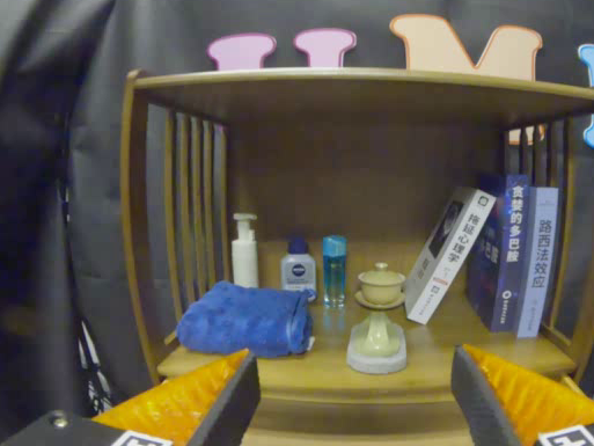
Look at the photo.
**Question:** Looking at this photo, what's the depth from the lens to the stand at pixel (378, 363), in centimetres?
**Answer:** Its depth is about 40.9 cm.

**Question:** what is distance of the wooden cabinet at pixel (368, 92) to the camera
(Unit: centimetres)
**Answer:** 40.3 cm, roughly.

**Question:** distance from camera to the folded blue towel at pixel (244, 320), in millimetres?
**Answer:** Estimated at 464 mm.

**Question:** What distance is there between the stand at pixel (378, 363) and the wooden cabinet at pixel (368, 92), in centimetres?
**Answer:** roughly 36.0 cm

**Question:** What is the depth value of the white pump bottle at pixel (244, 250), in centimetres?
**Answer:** Close to 64.4 cm.

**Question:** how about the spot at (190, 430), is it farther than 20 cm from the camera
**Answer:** Nope.

